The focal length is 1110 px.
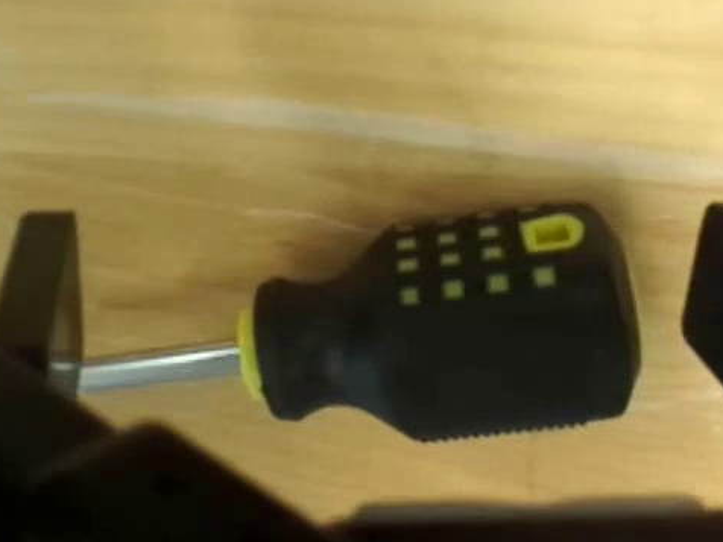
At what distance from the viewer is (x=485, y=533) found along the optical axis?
95mm

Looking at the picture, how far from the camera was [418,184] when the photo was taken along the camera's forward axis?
0.693 ft

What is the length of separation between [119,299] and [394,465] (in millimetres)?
69

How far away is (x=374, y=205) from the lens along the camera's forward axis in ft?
0.700

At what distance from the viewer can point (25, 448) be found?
96 mm

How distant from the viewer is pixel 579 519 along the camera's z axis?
9.7 cm

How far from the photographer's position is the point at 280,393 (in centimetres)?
20.6

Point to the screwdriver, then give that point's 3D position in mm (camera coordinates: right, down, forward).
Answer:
(467, 336), at (17, 11, 192)

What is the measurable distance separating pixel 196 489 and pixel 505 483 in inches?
6.50

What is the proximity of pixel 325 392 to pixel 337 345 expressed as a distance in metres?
0.011

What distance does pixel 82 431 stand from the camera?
99 millimetres

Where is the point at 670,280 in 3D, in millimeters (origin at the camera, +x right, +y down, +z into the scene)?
(57, 1, 219)

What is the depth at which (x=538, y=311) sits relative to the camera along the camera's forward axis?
0.624 ft

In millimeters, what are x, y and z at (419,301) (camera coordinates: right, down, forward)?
(9, 5, 193)

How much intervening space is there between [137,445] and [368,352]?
0.346 feet
